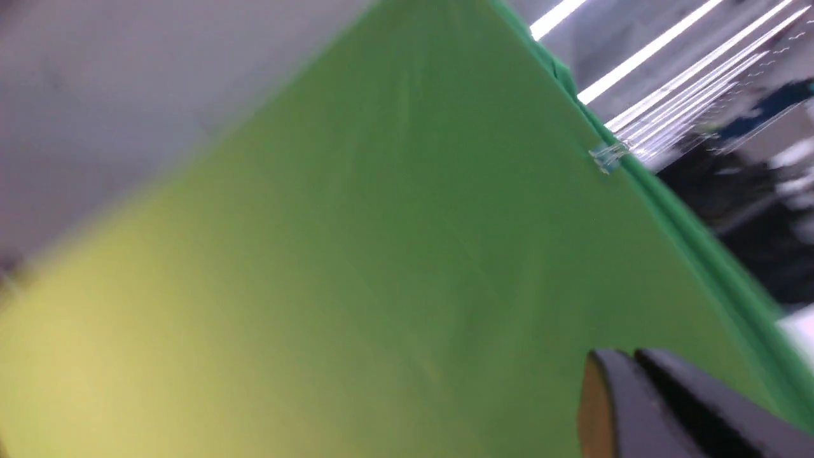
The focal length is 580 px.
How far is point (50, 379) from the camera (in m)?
0.77
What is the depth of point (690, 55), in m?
3.11
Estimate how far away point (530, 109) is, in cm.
68.1
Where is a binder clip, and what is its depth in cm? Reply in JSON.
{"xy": [606, 154], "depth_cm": 65.4}
